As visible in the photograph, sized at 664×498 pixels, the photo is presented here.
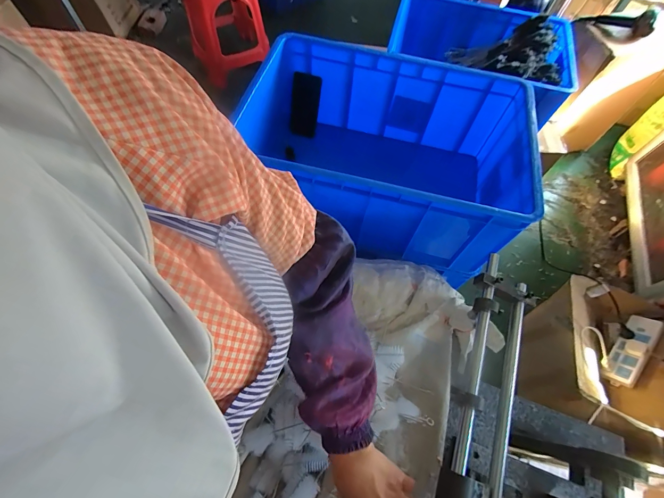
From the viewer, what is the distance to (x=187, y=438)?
0.599 feet

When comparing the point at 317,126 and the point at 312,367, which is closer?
the point at 312,367

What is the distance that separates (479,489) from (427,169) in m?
0.84

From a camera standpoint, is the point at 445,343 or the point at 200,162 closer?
the point at 200,162

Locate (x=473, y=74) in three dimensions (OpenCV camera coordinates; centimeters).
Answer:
(34.2, -42.0, 77.6)

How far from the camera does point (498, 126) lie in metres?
0.85

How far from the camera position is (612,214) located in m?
1.49

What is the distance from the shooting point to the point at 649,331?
3.251 ft

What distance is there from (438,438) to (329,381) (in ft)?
0.79

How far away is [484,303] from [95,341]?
1.543 feet

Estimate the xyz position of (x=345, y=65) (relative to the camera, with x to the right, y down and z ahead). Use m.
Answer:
(0.033, -0.470, 0.827)

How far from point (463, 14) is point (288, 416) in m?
1.53

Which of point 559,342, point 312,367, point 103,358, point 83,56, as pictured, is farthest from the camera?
point 559,342

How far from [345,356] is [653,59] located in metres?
1.70

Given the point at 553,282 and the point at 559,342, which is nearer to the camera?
the point at 559,342

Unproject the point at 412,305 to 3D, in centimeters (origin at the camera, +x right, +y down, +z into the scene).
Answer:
(14.3, 10.2, 57.7)

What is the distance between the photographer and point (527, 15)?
1.21 metres

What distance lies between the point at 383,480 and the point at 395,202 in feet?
1.43

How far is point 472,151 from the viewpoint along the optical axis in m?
0.94

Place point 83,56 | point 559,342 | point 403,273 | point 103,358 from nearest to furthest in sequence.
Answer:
point 103,358
point 83,56
point 403,273
point 559,342

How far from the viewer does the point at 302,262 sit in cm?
33.4

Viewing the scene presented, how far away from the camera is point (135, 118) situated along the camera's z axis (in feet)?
0.60

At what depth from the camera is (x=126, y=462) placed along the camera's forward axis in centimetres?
15.9
